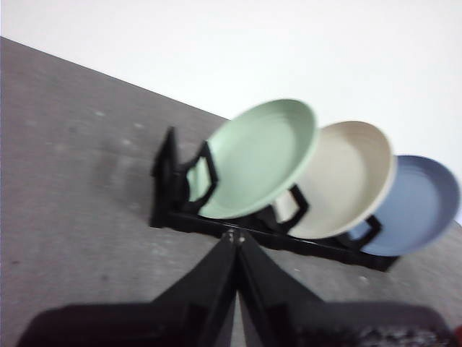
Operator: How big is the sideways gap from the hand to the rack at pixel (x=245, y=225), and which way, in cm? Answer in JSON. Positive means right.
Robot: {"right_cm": 1.2}
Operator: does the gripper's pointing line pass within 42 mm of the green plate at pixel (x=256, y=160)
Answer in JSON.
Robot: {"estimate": false}
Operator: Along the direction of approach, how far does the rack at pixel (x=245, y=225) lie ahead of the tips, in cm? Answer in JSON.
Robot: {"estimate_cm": 28.3}
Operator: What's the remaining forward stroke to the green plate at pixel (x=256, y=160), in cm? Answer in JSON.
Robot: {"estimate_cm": 31.7}
